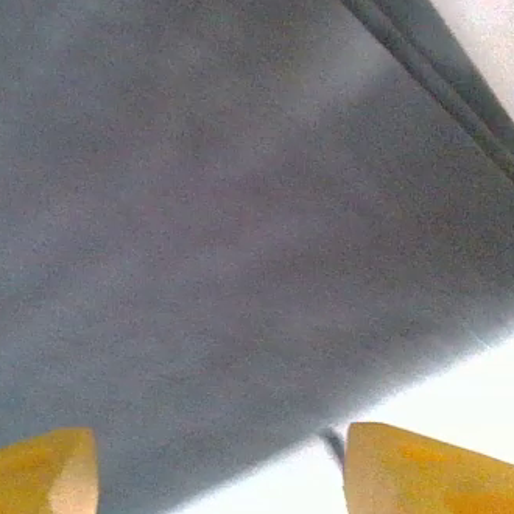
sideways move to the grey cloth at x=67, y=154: 4 centimeters to the left
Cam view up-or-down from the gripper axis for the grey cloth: Up
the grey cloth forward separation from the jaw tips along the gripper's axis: 8 centimeters
